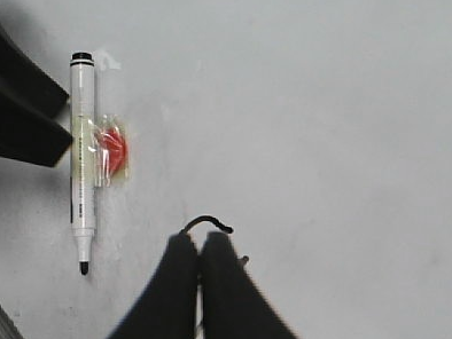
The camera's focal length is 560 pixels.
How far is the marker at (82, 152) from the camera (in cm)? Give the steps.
Real span ≈ 14.1 cm
Endpoints: (82, 53), (84, 274)
Span in the image = √((84 - 82)² + (274 - 53)²) = 221 px
Depth = focal length × real span / span in the image = 560 × 14.1 / 221 = 35.7 cm
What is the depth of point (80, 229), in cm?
33.5
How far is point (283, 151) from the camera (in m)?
0.324
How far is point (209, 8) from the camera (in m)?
0.361
